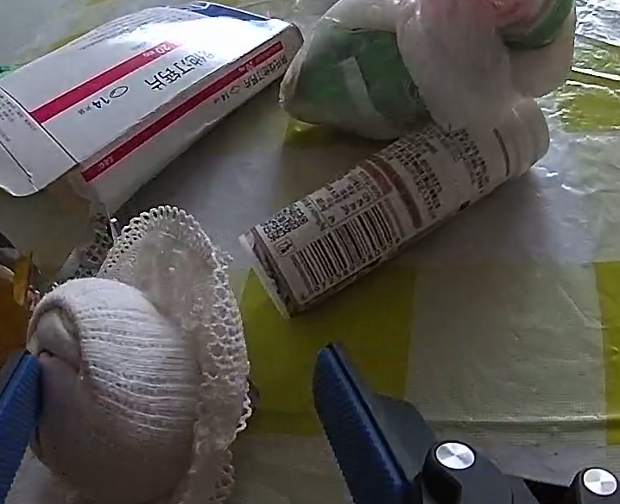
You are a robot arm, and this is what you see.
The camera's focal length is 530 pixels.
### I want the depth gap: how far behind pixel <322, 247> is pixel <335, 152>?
Approximately 5.8 centimetres.

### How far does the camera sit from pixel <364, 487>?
Approximately 8.8 centimetres.

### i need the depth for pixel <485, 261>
Approximately 15.9 centimetres.

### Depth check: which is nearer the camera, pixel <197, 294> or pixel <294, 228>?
Pixel <197, 294>.

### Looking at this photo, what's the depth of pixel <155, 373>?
Approximately 11.3 centimetres.

